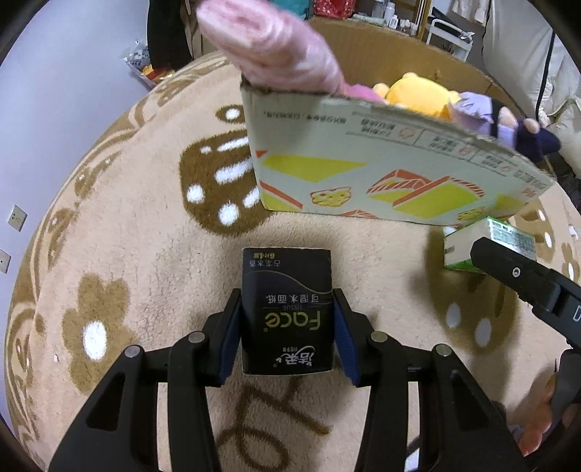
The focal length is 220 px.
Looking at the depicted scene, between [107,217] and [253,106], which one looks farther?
[107,217]

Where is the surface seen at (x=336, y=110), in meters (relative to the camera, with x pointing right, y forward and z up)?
(0.020, 0.081, 0.052)

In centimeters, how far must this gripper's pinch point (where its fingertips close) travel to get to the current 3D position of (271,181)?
7.1

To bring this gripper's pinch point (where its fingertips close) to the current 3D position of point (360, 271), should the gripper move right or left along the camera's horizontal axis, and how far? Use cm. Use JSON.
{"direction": "right", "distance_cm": 5.4}

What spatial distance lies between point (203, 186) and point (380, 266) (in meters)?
0.159

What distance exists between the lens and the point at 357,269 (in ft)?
0.523

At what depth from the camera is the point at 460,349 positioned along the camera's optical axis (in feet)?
0.428

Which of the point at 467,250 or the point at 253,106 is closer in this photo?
the point at 253,106

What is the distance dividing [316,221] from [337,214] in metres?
0.018

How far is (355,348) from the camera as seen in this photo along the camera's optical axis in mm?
71

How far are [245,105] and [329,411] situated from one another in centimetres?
18.5

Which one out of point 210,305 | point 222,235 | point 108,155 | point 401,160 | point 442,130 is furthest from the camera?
point 108,155

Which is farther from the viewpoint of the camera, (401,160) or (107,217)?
(107,217)

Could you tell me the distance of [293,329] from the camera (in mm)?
97

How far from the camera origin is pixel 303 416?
0.116m

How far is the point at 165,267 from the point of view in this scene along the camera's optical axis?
0.155 meters

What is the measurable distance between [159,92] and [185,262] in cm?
34.9

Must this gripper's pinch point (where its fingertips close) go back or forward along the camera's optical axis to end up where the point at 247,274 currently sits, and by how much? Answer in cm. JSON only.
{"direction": "back", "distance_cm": 2.6}

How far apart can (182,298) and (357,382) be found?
13.2 centimetres

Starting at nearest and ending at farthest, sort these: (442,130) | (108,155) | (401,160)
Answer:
(442,130)
(401,160)
(108,155)

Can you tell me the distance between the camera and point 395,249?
0.166 m

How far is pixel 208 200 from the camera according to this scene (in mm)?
176

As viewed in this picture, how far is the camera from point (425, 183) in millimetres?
119

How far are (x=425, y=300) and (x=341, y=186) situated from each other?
4.47 inches

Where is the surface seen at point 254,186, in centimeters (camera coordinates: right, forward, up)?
(-2.8, 18.8, 4.4)

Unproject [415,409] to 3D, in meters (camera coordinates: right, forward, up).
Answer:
(0.099, 0.112, -0.133)

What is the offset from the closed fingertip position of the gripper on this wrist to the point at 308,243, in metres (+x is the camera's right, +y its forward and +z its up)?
(0.016, 0.038, 0.030)
